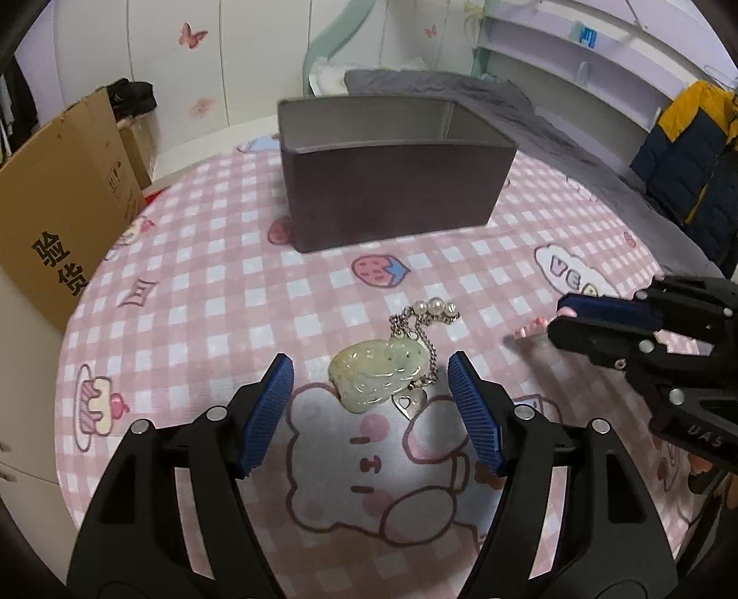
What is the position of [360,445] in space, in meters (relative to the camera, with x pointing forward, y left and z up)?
(0.105, 0.004, -0.067)

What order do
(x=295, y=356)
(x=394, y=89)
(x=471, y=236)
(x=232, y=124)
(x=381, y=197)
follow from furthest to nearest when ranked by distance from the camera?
(x=232, y=124)
(x=394, y=89)
(x=471, y=236)
(x=381, y=197)
(x=295, y=356)

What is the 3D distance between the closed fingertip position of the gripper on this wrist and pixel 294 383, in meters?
0.037

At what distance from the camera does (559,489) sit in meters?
0.088

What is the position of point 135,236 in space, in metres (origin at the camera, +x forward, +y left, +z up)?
(0.167, 0.187, 0.038)

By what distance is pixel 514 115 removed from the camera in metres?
1.010

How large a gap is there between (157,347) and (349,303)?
0.360 feet

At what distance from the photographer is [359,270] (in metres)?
0.163

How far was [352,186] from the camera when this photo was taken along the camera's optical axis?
5.50 inches

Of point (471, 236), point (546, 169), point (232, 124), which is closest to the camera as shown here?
point (471, 236)

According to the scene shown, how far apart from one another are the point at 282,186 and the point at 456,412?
0.196 meters

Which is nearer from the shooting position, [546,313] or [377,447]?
[377,447]

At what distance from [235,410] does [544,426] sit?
9.3 cm

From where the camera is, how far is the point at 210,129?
0.999 meters

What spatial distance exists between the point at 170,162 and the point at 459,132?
1.128 meters

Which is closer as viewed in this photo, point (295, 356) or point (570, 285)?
point (295, 356)

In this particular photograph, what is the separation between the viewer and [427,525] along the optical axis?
0.083 metres

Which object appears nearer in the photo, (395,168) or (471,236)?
(395,168)

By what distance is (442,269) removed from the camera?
0.167 metres

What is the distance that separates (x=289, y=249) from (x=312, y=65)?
1.290 meters

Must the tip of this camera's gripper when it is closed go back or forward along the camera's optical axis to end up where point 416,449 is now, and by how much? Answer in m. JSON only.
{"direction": "back", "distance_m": 0.026}

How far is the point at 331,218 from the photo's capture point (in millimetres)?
152

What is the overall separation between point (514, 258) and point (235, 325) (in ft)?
0.588

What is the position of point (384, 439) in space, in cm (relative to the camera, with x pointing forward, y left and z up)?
(10.7, -0.6, -6.5)

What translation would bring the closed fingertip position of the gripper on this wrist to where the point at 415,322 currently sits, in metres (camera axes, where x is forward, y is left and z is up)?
(0.014, -0.023, 0.015)

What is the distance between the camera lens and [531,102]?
4.158 ft

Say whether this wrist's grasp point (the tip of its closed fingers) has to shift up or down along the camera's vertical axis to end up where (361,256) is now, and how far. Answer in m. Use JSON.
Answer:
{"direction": "up", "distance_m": 0.051}
